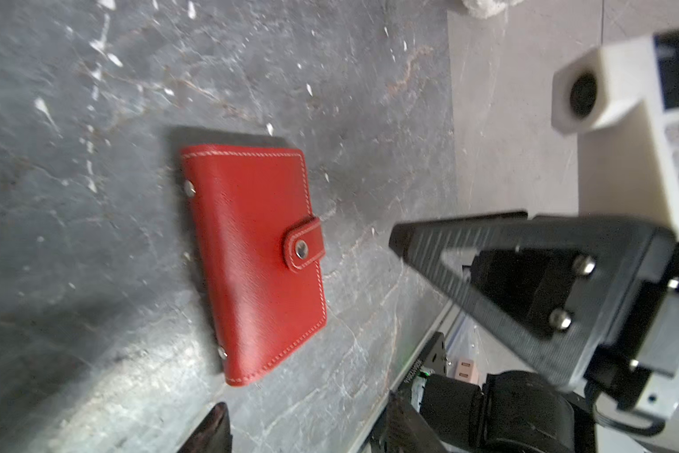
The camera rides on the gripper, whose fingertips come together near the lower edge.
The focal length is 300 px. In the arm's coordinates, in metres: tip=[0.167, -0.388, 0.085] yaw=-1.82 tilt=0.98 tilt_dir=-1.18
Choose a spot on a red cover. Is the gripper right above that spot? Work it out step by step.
Red cover: at (258, 228)
Going straight down, the gripper lands at: (190, 374)
Gap right in the picture ≈ 0.022 m
Gap up in the picture ≈ 0.064 m
Picture right, in the arm's axes = (cos(yaw), sin(yaw)) = (cos(-1.82), sin(-1.82)) = (-0.247, -0.969)
Picture up, in the arm's axes = (-sin(yaw), cos(yaw)) = (0.969, -0.247)
Move = gap right * picture right + gap up * picture up = 0.022 * (-0.247, -0.969) + 0.064 * (0.969, -0.247) = (0.057, -0.037) m
Target = tip + move = (0.167, -0.388) + (0.057, -0.037) = (0.224, -0.425) m
Length of the move = sqrt(0.057^2 + (-0.037)^2) = 0.068 m
Lined up (within 0.02 m)? 0.068 >= 0.02, so no
